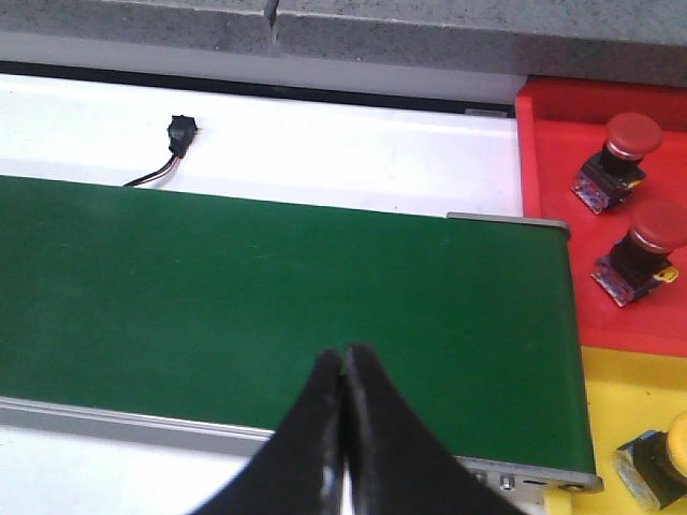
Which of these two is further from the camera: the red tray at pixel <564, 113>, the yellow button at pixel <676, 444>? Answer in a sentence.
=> Measured from the camera, the farther of the red tray at pixel <564, 113> and the yellow button at pixel <676, 444> is the red tray.
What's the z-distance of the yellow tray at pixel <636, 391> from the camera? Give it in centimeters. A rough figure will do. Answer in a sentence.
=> The camera sees the yellow tray at pixel <636, 391> at a depth of 35 cm.
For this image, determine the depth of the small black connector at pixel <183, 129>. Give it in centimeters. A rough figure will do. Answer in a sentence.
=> In camera coordinates, the small black connector at pixel <183, 129> has a depth of 47 cm.
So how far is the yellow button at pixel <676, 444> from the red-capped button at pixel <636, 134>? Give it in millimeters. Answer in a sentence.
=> The straight-line distance between the yellow button at pixel <676, 444> and the red-capped button at pixel <636, 134> is 213 mm.
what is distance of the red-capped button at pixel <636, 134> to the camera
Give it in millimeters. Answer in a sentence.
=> The range from the camera to the red-capped button at pixel <636, 134> is 374 mm.
